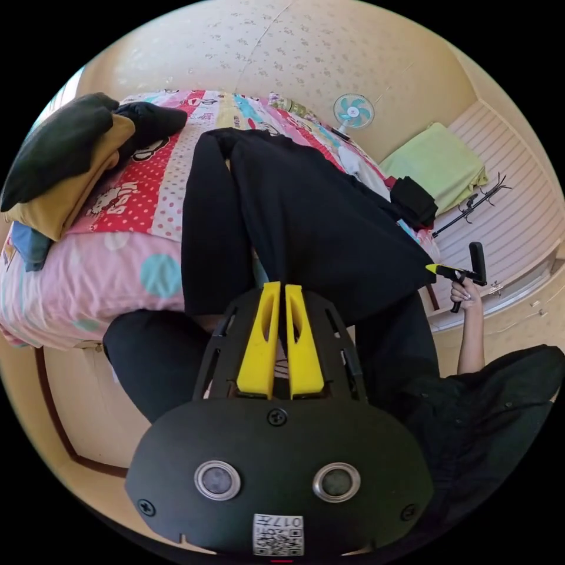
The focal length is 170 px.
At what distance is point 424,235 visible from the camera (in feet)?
2.309

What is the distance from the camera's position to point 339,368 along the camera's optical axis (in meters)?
0.067

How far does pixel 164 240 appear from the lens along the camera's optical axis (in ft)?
0.629

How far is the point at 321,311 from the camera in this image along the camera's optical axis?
0.321ft

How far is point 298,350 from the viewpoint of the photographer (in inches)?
2.99

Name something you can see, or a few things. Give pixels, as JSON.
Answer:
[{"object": "black thermal shirt", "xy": [294, 218]}, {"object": "bed", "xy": [118, 276]}]

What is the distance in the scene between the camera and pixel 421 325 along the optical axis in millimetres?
373

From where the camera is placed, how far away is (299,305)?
101 millimetres

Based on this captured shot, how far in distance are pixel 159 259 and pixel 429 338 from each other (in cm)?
62.3

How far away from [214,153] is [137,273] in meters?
0.267

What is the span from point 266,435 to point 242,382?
2.6cm

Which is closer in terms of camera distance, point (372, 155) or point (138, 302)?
point (138, 302)

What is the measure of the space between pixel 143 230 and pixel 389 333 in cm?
57.7

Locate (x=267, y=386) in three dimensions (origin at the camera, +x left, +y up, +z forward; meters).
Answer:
(0.007, -0.041, 0.061)

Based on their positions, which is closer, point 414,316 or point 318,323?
point 318,323

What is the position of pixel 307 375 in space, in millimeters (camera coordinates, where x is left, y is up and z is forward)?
(-10, -38, 65)

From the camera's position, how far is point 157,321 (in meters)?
0.189
